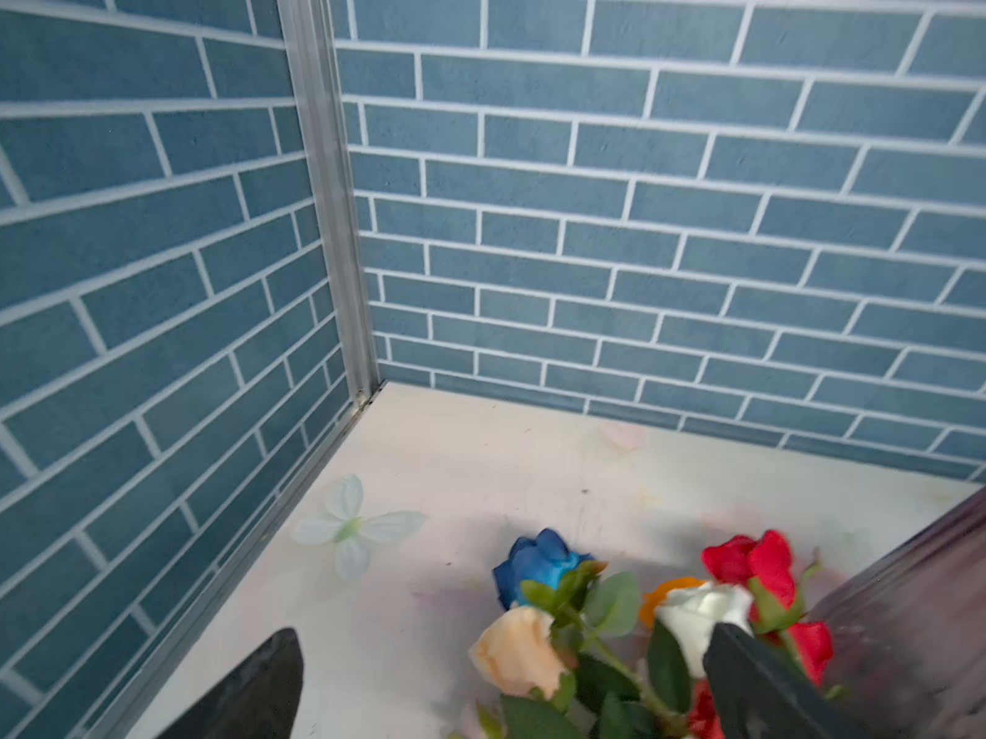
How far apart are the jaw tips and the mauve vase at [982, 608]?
27.0 cm
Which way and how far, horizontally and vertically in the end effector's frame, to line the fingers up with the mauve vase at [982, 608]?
right by 24.3 cm / down by 9.0 cm
